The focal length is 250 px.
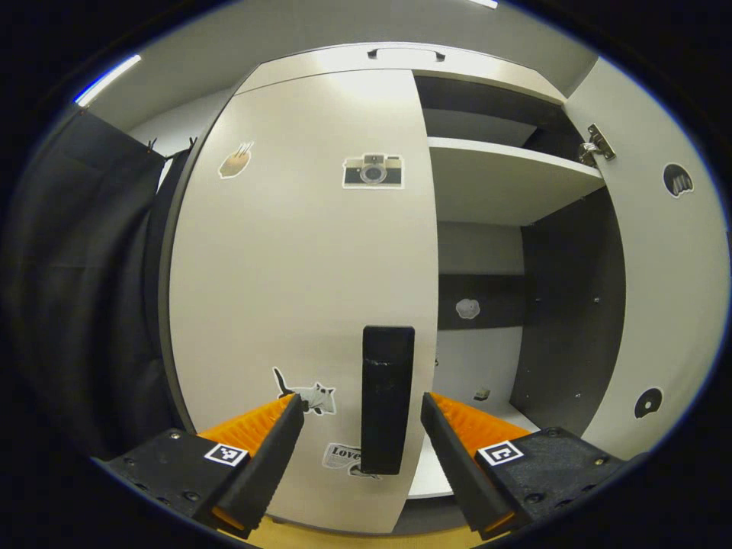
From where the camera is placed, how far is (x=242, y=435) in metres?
0.08

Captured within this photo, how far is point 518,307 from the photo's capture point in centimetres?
43.9

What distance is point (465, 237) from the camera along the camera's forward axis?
456 mm

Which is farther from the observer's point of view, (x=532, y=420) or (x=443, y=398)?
(x=532, y=420)

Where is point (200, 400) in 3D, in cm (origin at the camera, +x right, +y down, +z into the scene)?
(-17.7, 15.3, 18.2)

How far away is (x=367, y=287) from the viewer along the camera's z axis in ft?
0.58

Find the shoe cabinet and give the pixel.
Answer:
(473, 76)

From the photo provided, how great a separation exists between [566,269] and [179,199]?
54.1 cm

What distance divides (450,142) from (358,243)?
150mm

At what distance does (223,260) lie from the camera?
0.19 meters

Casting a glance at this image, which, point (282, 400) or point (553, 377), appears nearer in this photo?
point (282, 400)

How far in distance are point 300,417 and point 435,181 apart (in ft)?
1.02

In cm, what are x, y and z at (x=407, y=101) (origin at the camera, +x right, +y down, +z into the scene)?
(4.5, -20.9, 19.4)

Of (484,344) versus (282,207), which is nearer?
(282,207)

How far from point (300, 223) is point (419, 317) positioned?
0.12 metres

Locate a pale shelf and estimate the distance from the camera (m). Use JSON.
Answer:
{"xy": [503, 179], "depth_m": 0.244}

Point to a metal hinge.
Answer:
(595, 145)

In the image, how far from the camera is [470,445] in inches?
2.95

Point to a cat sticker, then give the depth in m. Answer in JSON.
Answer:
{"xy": [306, 394], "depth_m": 0.173}

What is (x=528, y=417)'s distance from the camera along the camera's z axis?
319mm

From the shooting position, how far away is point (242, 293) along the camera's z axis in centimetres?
18.5
